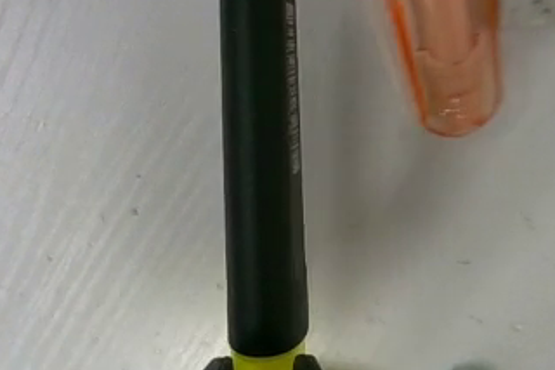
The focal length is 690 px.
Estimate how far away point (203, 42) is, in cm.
15.9
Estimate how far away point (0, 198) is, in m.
0.17
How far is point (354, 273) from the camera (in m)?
0.18
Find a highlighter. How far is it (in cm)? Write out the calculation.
Pixel: (261, 122)
Endpoints: (226, 227), (302, 225)
Size in the image = √((302 − 226)² + (227 − 225)²) = 76 px
Physical size ≈ 1.5 cm
Distance = focal length × physical size / size in the image = 690 × 1.5 / 76 = 13.6 cm
